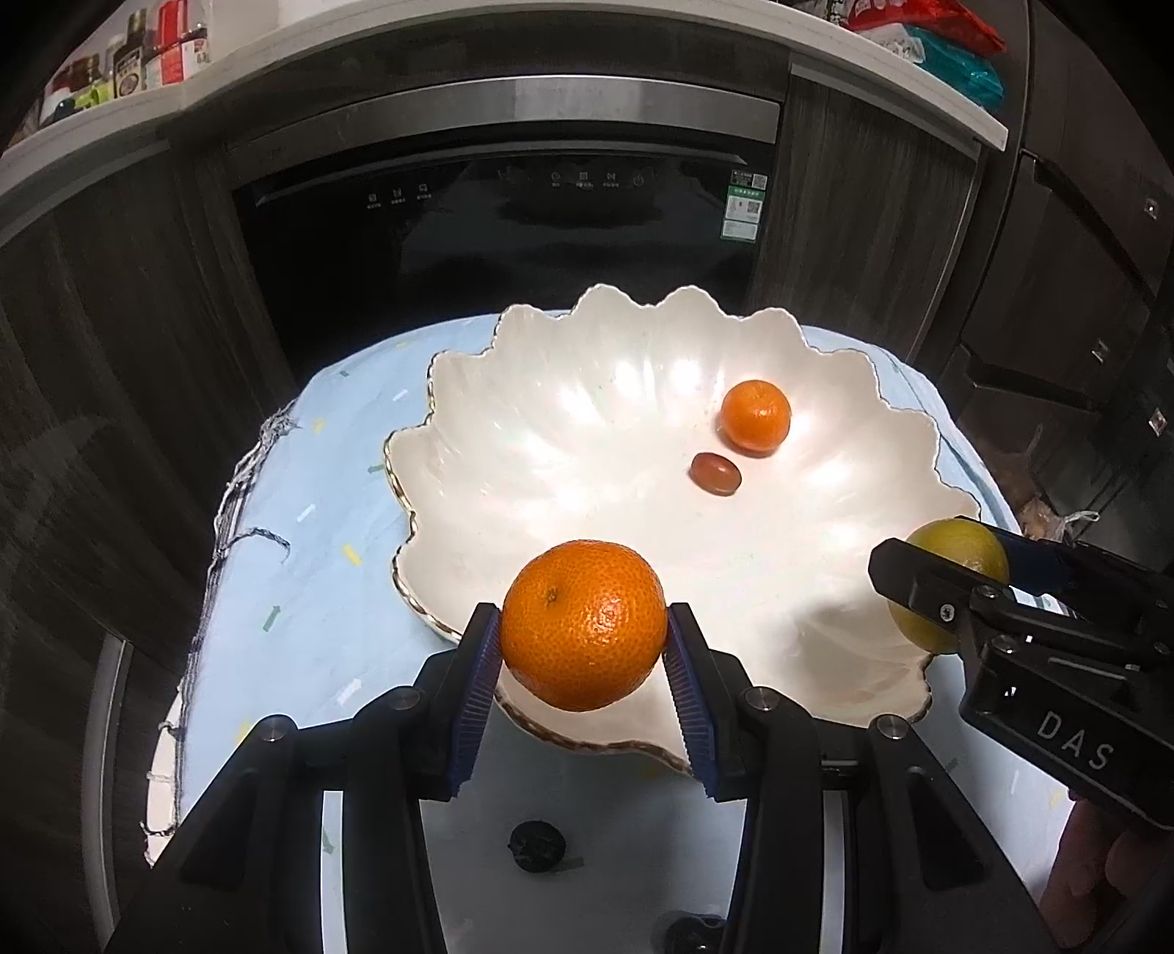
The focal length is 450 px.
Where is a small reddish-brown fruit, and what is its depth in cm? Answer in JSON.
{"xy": [714, 473], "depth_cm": 23.6}
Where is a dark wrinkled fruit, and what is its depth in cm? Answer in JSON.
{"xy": [537, 845], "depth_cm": 12.9}
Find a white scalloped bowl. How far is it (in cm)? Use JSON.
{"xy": [557, 470], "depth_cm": 25.0}
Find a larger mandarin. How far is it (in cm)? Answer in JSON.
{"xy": [582, 624], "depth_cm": 9.8}
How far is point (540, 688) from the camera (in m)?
0.100
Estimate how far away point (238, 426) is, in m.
0.431
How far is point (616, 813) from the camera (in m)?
0.147
